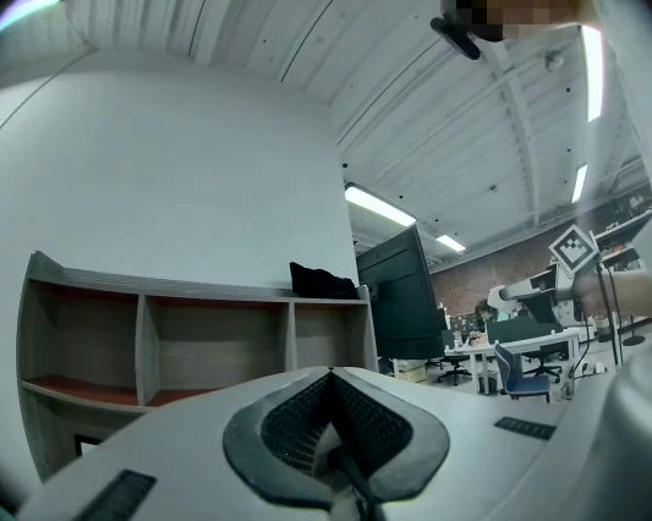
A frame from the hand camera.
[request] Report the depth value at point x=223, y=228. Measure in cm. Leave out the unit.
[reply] 52.4
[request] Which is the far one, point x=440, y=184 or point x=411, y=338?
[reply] point x=440, y=184
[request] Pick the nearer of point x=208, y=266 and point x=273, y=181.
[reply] point x=208, y=266
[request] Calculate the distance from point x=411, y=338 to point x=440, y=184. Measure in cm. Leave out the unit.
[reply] 237.9
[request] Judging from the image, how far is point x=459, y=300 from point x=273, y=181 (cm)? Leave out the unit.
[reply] 551.5
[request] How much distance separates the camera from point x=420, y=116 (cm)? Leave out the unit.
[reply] 143.0
